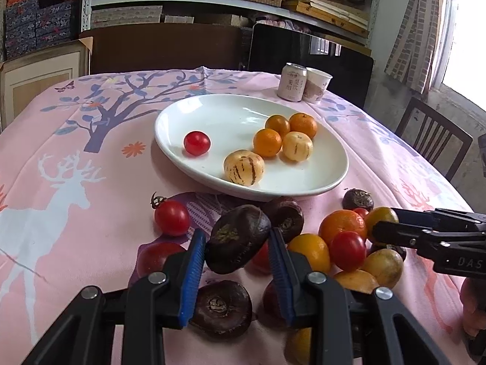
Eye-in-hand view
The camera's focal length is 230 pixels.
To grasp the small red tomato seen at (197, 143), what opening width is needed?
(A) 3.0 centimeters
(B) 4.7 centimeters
A

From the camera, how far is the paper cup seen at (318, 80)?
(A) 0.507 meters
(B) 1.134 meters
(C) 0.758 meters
A

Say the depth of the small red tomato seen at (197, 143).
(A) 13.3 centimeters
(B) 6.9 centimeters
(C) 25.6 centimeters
C

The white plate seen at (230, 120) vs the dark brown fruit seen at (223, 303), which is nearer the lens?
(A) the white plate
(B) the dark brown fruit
B

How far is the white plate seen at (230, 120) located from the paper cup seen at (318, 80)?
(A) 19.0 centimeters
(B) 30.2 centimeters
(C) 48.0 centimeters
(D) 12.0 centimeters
B

